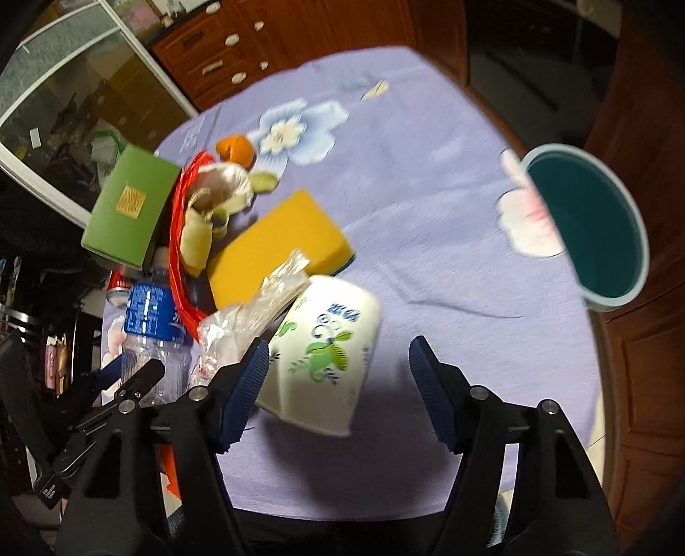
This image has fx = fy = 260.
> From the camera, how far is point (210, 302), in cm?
Approx. 22.8 cm
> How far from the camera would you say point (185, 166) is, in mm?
Approx. 350 mm
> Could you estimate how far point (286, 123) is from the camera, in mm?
Approx. 301 mm
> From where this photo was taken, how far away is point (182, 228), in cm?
Approx. 16.8 cm
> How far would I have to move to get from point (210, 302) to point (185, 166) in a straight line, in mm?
Approx. 271 mm
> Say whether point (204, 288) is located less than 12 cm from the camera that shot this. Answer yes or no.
No
